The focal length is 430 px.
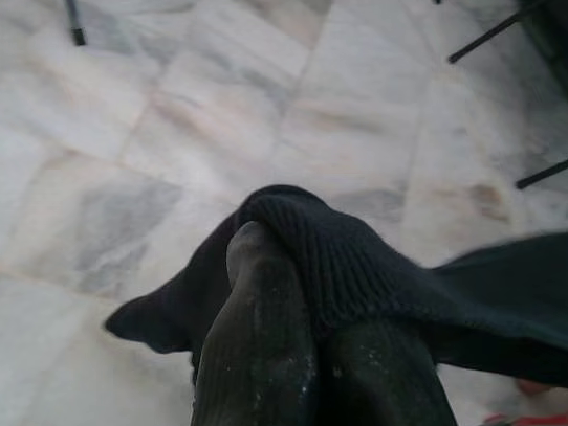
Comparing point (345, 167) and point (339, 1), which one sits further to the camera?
point (339, 1)

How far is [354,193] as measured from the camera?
34.86 inches

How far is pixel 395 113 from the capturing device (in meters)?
1.018

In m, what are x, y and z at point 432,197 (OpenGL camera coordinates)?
(0.325, 0.033, -0.946)

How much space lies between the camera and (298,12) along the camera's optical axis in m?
1.062

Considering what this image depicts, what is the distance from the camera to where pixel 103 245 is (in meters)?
0.686

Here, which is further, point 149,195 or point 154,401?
point 149,195

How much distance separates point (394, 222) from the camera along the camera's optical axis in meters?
0.888

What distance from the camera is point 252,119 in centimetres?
88.3

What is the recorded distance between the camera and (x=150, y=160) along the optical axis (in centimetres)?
77.6

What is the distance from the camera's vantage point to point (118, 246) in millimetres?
694

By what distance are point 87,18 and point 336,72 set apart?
55.4 cm

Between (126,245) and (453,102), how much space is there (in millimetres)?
868

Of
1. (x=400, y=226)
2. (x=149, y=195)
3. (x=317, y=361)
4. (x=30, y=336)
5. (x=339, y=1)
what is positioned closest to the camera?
(x=317, y=361)

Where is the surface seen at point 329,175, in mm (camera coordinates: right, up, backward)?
(94, 77, -885)

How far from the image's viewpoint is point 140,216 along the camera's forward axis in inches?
28.57

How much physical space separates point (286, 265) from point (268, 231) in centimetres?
1.3

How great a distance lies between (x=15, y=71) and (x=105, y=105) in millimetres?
179

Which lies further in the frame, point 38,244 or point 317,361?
point 38,244

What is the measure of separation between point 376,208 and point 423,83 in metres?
0.416

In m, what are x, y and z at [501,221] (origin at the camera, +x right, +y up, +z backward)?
(0.492, -0.020, -0.980)

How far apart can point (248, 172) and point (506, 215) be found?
607 mm

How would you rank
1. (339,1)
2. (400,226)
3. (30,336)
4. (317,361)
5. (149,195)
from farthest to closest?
(339,1), (400,226), (149,195), (30,336), (317,361)
